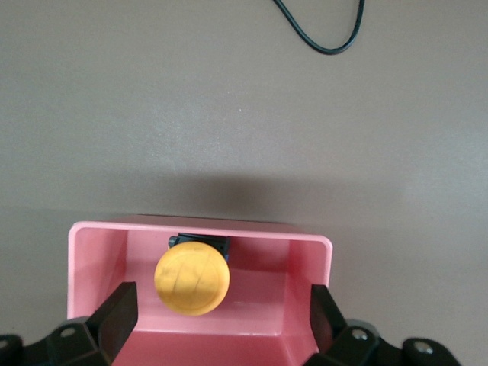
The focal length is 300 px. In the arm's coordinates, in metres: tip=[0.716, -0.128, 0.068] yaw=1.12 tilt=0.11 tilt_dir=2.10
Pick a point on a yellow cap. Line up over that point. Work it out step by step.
Yellow cap: at (192, 276)
Going straight down, the gripper lands at: (226, 291)
Gap right in the picture ≈ -0.018 m
Gap up in the picture ≈ 0.014 m
Picture right, in the arm's axes = (cos(yaw), sin(yaw)) = (cos(1.12), sin(1.12)) = (0.436, 0.900)
Picture up, in the arm's axes = (-sin(yaw), cos(yaw)) = (-0.900, 0.436)
Move = gap right × picture right + gap up × picture up = -0.018 × (0.436, 0.900) + 0.014 × (-0.900, 0.436) = (-0.020, -0.010) m
Target = tip + move = (0.716, -0.128) + (-0.020, -0.010) = (0.696, -0.138) m
Length of the move = √((-0.020)² + (-0.010)²) = 0.022 m
Lined up before moving (within 0.02 m)? 0.022 ≥ 0.02, so no
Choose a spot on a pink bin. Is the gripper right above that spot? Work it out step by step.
Pink bin: at (260, 324)
Going straight down, the gripper lands at: (226, 291)
Gap right in the picture ≈ 0.026 m
Gap up in the picture ≈ -0.056 m
Picture right, in the arm's axes = (cos(yaw), sin(yaw)) = (cos(1.12), sin(1.12)) = (0.436, 0.900)
Picture up, in the arm's axes = (-sin(yaw), cos(yaw)) = (-0.900, 0.436)
Move = gap right × picture right + gap up × picture up = 0.026 × (0.436, 0.900) + (-0.056) × (-0.900, 0.436) = (0.062, -0.001) m
Target = tip + move = (0.716, -0.128) + (0.062, -0.001) = (0.778, -0.129) m
Length of the move = √(0.062² + (-0.001)²) = 0.062 m
Lined up (within 0.02 m)? 0.062 ≥ 0.02, so no
